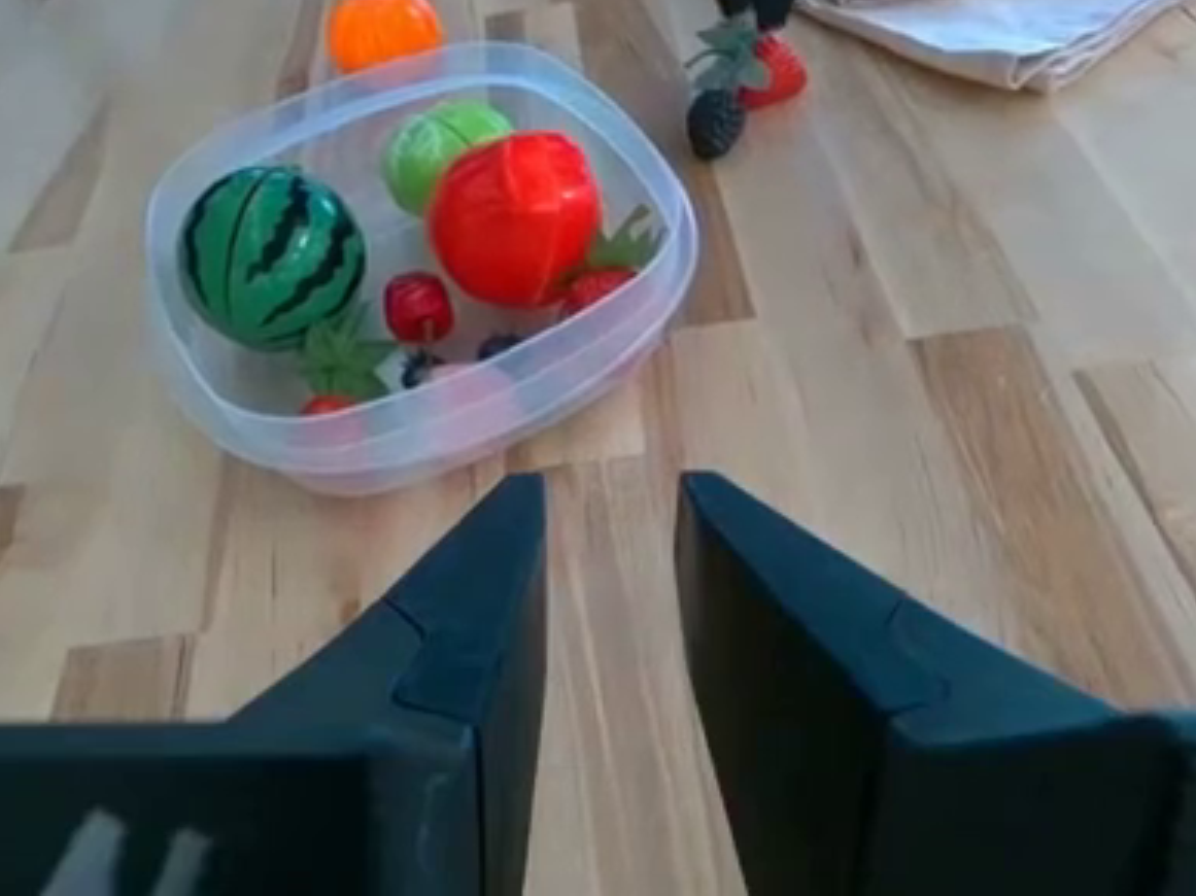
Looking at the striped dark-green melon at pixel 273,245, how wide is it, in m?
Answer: 0.056 meters
